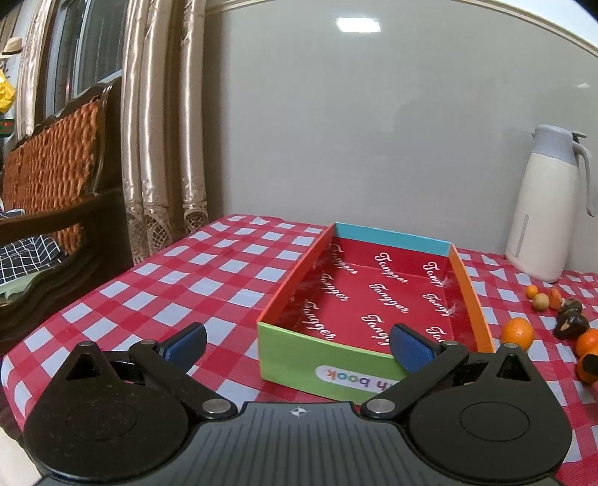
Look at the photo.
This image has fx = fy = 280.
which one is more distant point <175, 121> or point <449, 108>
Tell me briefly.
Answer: I think point <175, 121>.
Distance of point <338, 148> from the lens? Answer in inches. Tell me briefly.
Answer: Roughly 21.2 in from the viewpoint.
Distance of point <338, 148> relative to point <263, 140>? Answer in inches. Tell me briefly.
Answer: About 6.7 in.
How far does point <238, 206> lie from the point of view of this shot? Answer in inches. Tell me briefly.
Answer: I'd say 26.3 in.
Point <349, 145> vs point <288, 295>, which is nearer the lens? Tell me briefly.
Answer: Point <288, 295> is in front.
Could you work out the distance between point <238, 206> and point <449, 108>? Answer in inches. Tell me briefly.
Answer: It's about 20.7 in.
